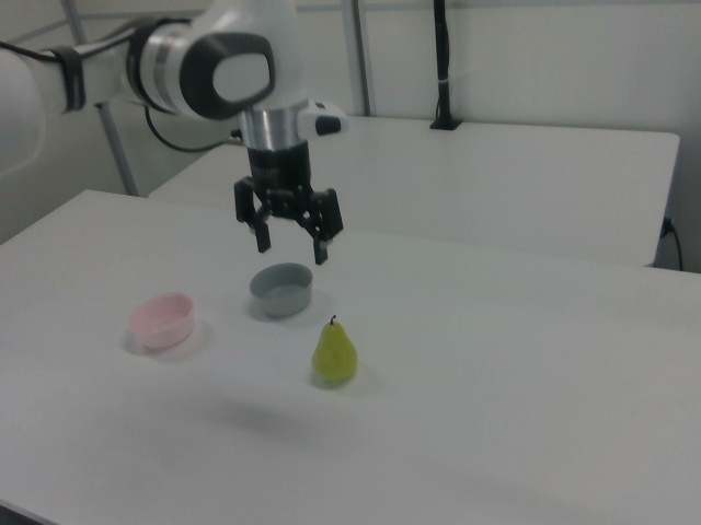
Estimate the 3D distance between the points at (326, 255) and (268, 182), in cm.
12.8
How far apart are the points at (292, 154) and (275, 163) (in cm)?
2.3
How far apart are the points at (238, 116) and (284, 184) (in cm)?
9.6
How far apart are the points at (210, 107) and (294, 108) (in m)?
0.115
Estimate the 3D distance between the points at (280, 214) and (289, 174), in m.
0.074
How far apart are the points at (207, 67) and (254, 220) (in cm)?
26.6
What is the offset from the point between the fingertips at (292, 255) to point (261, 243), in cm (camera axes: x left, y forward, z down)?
4.3, 0.3, -1.6
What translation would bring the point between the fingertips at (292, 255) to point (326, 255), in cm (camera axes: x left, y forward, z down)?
-4.7, -3.0, 0.0
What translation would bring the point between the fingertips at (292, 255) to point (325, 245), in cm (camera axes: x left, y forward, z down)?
-4.6, -3.7, -1.2
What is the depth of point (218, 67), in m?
0.659
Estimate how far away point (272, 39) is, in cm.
71.2
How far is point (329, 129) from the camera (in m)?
0.793
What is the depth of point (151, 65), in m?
0.683
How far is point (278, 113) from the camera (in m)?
0.754
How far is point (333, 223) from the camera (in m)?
0.845
